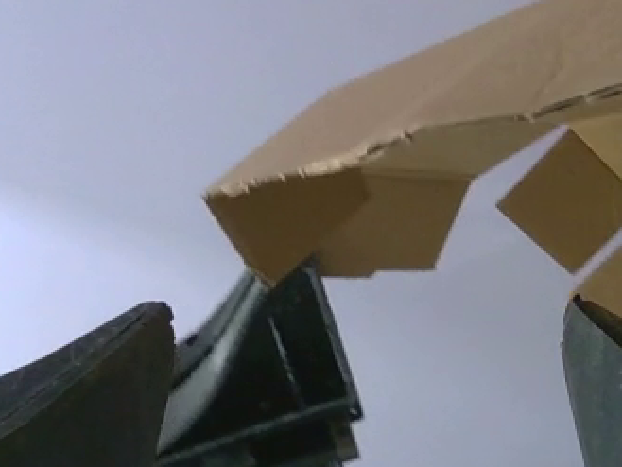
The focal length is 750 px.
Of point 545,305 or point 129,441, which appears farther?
point 545,305

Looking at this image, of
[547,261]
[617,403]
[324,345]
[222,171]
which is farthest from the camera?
[222,171]

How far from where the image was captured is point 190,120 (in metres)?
0.834

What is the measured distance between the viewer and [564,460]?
30.08 inches

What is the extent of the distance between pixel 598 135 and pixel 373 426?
0.599 meters

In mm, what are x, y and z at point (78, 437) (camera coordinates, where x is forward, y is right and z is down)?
(103, -31, 28)

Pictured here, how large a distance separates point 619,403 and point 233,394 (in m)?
0.226

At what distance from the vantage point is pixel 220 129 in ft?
2.717

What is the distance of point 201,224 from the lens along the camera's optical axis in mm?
829

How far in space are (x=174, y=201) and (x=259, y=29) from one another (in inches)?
8.33

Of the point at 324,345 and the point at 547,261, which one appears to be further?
the point at 547,261

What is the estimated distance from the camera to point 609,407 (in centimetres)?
11.5

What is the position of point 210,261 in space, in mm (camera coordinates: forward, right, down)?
(826, -108, 31)

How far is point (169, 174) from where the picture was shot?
83.4 cm

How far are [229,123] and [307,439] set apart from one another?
1.793ft

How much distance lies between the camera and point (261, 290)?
0.296 meters

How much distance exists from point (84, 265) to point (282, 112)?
0.278m

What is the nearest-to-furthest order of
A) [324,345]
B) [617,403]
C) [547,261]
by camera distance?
[617,403]
[324,345]
[547,261]

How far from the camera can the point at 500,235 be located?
77.7cm

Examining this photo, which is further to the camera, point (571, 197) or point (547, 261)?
point (547, 261)

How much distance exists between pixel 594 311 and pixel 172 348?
0.265 feet

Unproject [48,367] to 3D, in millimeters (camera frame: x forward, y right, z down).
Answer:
(107, -37, 19)

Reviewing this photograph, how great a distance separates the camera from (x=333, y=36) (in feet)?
2.665
